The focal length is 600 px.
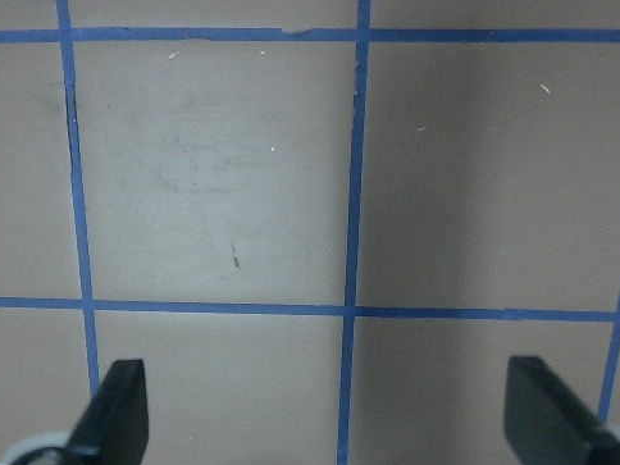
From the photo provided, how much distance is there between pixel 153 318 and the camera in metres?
0.55

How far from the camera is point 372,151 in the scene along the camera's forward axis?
0.50m

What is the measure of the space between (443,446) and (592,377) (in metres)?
0.15

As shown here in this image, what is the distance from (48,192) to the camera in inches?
20.19

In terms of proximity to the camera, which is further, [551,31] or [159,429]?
[159,429]

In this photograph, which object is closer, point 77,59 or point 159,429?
point 77,59

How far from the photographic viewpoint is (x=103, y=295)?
54.1 centimetres

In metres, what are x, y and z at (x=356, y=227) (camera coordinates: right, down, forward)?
(0.040, -0.005, 0.521)

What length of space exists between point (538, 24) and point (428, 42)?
0.280ft

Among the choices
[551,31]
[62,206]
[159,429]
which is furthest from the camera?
[159,429]

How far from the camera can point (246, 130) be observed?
19.54 inches

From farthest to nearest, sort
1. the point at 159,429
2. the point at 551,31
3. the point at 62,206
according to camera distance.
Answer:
1. the point at 159,429
2. the point at 62,206
3. the point at 551,31

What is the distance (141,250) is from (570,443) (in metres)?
0.46

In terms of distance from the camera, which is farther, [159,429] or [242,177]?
[159,429]

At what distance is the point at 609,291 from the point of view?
53.8 cm

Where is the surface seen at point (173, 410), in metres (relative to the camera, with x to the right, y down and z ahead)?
(-0.132, 0.172, 0.577)

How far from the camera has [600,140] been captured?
49.8cm

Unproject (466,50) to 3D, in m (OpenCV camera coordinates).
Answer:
(0.124, -0.144, 0.477)

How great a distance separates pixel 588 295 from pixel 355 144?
247 mm

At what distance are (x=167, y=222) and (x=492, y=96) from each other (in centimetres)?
29.2

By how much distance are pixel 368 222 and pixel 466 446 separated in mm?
246

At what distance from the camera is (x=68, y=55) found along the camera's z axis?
0.48 metres

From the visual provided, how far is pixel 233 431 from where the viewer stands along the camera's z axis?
0.58 meters
